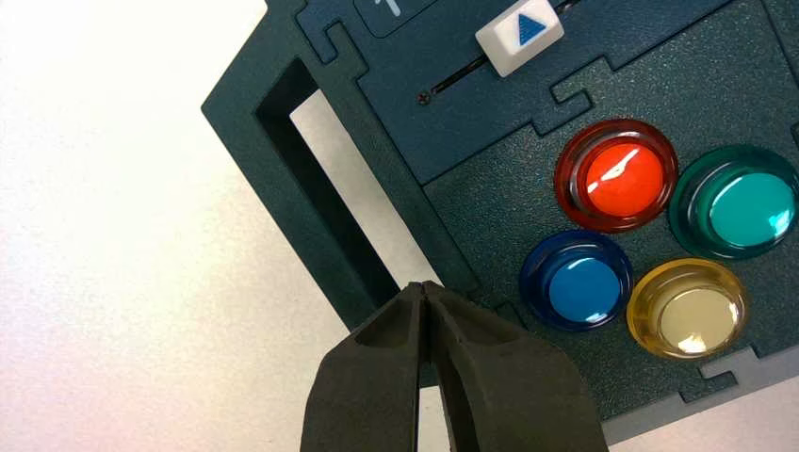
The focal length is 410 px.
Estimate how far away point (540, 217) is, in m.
0.12
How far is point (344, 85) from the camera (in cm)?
11.4
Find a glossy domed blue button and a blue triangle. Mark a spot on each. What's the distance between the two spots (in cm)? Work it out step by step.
Glossy domed blue button: pixel (575, 278), depth ≈ 11.4 cm
Blue triangle: pixel (533, 27), depth ≈ 9.9 cm
Difference across the image ≈ 6.5 cm
Depth difference = 11.4 - 9.9 = 1.5 cm
Distance = √(difference across the image² + depth difference²) = √(6.5² + 1.5²) = 6.7 cm
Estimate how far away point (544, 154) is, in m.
0.11
